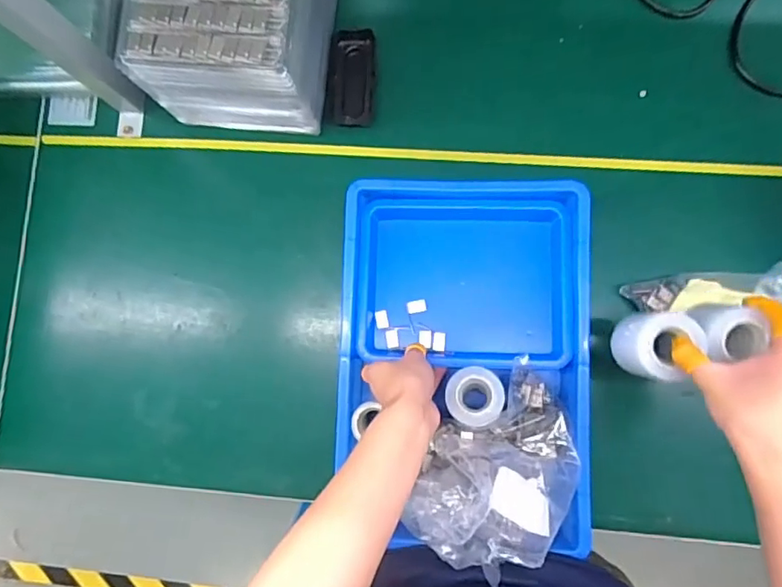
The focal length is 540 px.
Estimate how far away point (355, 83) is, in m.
0.619
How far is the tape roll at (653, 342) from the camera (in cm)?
47.4
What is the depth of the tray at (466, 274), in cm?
56.1
